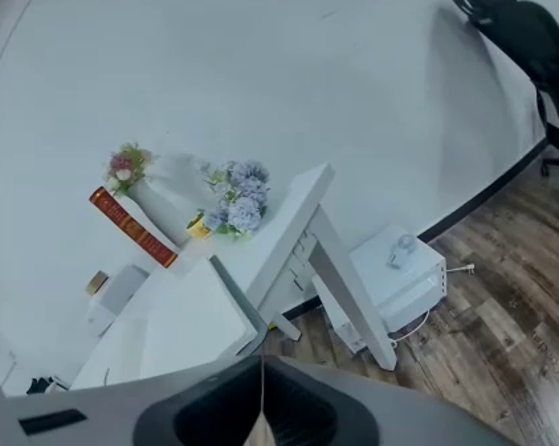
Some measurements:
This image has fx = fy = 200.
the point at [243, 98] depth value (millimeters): 618
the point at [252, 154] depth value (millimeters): 698
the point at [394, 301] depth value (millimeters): 580
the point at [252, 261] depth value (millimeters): 208
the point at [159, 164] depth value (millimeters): 666
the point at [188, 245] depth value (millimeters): 512
